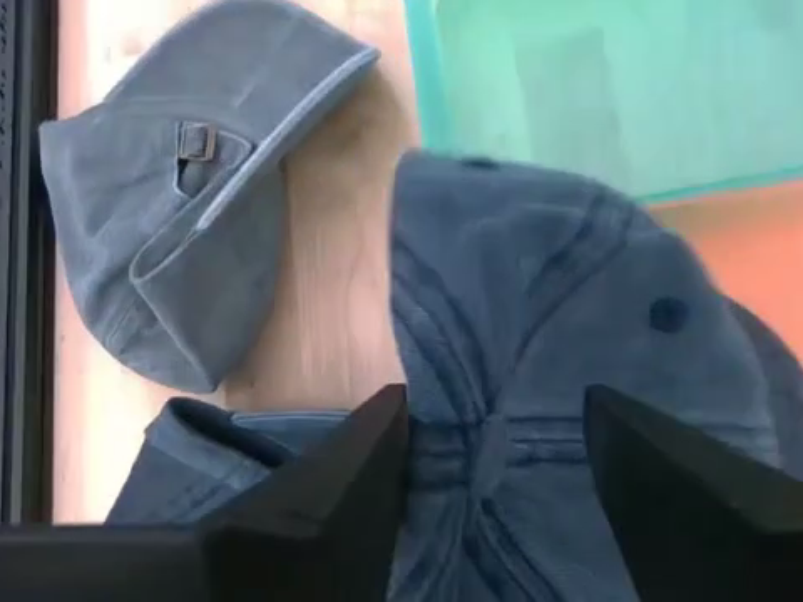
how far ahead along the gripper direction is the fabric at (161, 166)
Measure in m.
In the gripper's forward direction, the gap from the tips to the fabric at (161, 166) measures 0.224 m.
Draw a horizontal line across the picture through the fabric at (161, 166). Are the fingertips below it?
Yes.
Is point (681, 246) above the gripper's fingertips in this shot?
Yes.
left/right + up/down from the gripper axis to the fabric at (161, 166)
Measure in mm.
The in-plane displacement from the gripper axis to the fabric at (161, 166) amounts to 172 mm left and 26 mm up.
